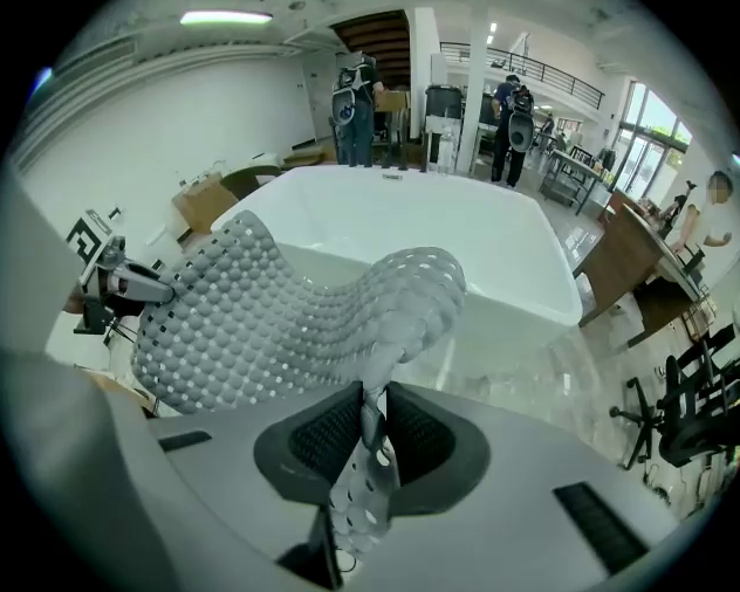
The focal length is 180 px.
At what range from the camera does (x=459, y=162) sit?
6.857 ft

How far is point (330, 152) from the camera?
2869 mm

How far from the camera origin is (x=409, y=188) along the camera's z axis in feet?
2.479

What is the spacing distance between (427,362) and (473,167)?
2881mm

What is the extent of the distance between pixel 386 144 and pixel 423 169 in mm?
2346

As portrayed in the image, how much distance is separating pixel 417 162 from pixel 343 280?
308.8 centimetres

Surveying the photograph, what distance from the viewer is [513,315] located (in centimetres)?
32.8

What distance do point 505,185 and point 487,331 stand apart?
281.5 centimetres

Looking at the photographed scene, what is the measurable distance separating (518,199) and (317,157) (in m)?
3.636

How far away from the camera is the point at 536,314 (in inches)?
11.47

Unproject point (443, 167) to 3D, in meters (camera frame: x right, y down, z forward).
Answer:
(0.338, -0.601, 0.680)

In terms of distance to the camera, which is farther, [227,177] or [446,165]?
[227,177]

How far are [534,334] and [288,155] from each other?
481.5cm

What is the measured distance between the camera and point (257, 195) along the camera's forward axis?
2.790 feet

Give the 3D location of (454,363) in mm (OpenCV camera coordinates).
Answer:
(345, 276, 651)

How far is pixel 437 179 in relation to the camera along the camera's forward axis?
2.369ft

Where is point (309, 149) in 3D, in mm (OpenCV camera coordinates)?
(-1301, -3118, 3022)

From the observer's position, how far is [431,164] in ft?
6.782

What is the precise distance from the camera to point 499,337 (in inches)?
16.02
